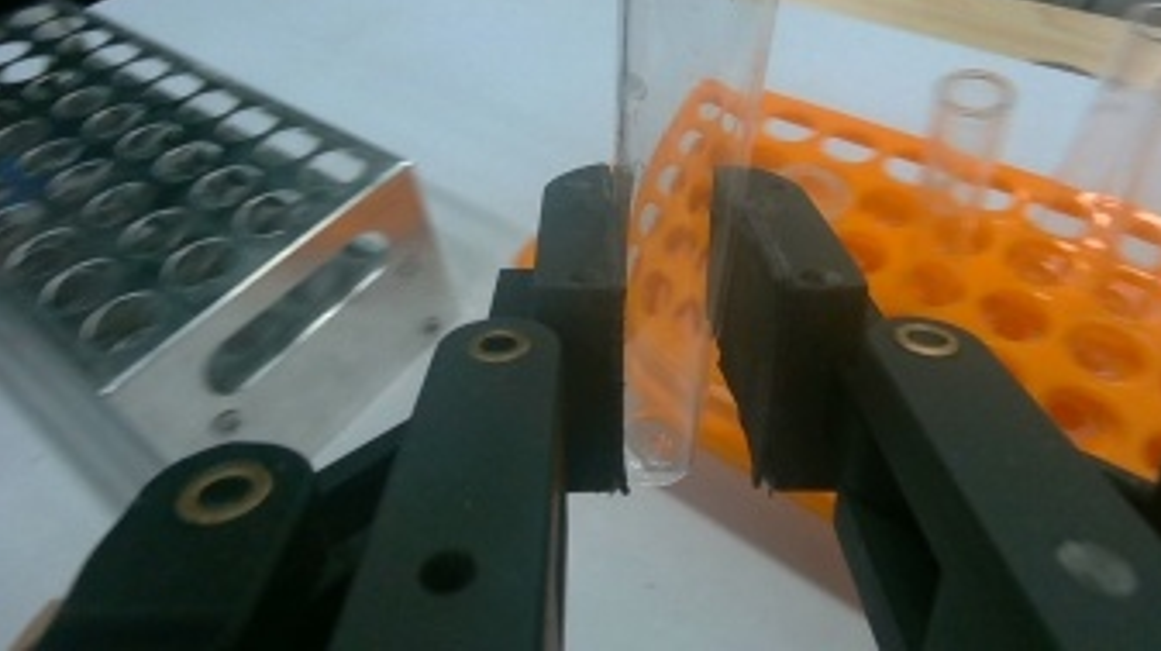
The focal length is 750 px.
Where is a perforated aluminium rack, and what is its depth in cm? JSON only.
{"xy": [194, 232], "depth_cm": 21.3}
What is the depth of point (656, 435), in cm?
9.9
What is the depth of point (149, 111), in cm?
26.3
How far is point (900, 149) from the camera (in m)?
0.250
